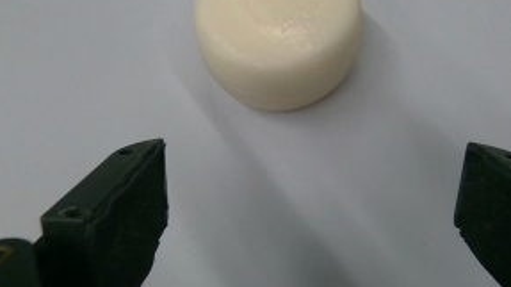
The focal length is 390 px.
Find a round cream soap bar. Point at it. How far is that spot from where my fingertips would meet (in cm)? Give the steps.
Where the fingertips would meet: at (304, 154), depth ~ 11.2 cm
Round cream soap bar: at (278, 22), depth ~ 14.3 cm
Forward = object depth - fingertip depth = 14.3 - 11.2 = 3.1 cm
Right of the fingertips ~ -0.7 cm
Down from the fingertips ~ -4.7 cm
Straight-line distance = sqrt(forward**2 + right**2 + down**2) = sqrt(3.1**2 + (-0.7)**2 + (-4.7)**2) = 5.7 cm
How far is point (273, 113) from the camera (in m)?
0.166
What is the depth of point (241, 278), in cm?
14.5
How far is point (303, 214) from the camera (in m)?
0.151
